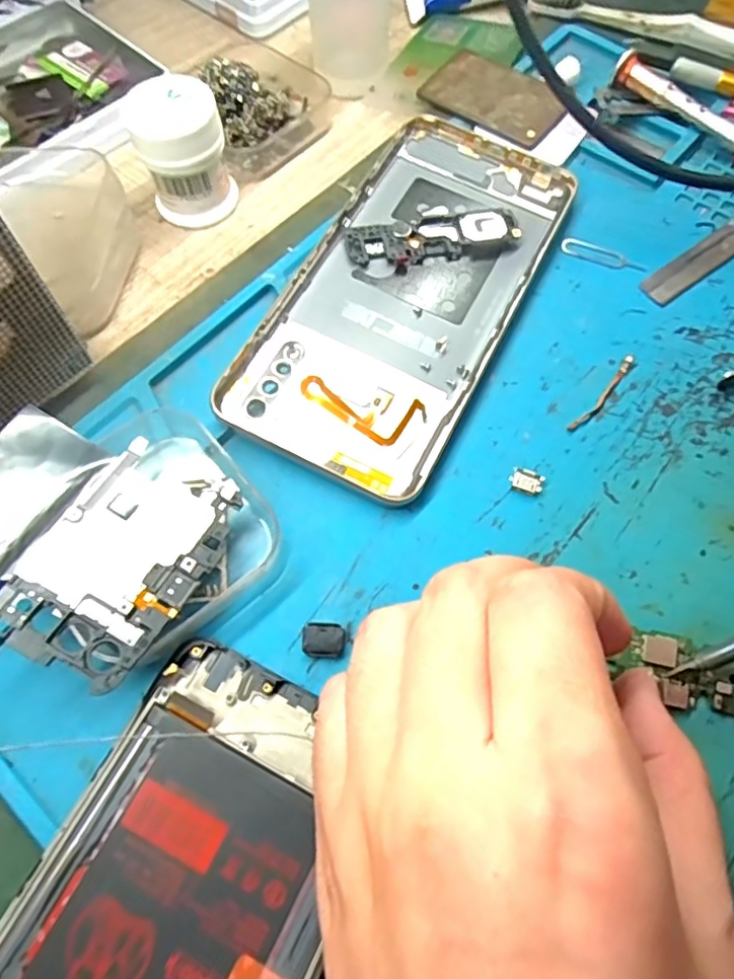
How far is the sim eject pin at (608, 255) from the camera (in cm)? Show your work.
Edge pixels: (560, 244), (645, 269)
Physical size: about 3.4 cm
Apparent size = sqrt((645 - 560)^2 + (269 - 244)^2) = 89 px
Focal length: about 610 px
Distance from the camera = focal length * physical size / apparent size = 610 * 3.4 / 89 = 23.3 cm
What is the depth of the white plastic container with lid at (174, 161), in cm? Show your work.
Edge pixels: (155, 77), (214, 225)
Physical size: about 6.2 cm
Apparent size = sqrt((214 - 155)^2 + (225 - 77)^2) = 159 px
Distance from the camera = focal length * physical size / apparent size = 610 * 6.2 / 159 = 23.8 cm
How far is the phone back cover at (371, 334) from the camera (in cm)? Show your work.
Edge pixels: (476, 134), (304, 463)
Physical size: about 13.7 cm
Apparent size = sqrt((476 - 304)^2 + (463 - 134)^2) = 371 px
Distance from the camera = focal length * physical size / apparent size = 610 * 13.7 / 371 = 22.5 cm
